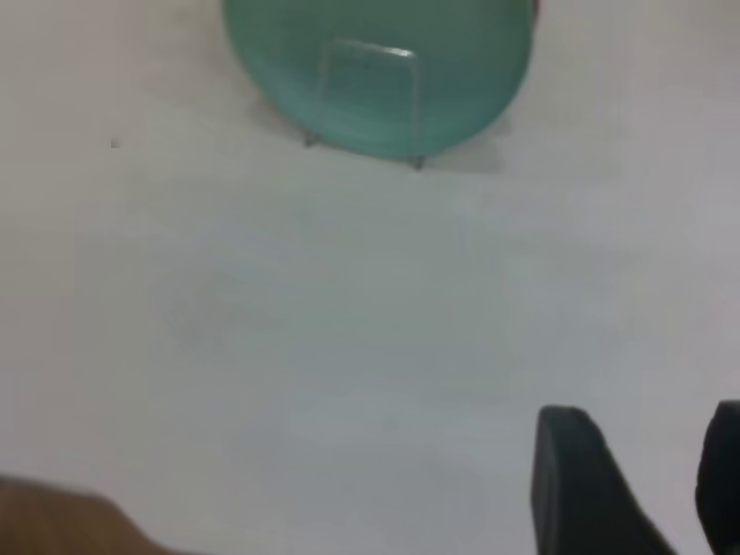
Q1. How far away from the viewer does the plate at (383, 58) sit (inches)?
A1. 20.0 inches.

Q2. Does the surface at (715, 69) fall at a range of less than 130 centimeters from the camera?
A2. Yes.

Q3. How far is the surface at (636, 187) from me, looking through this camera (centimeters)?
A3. 52.8 centimeters.

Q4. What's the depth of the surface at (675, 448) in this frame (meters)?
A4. 0.435 meters.

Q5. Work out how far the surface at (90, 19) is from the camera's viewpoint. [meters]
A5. 0.583 meters.

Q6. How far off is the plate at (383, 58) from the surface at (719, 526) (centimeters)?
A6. 44.0 centimeters.

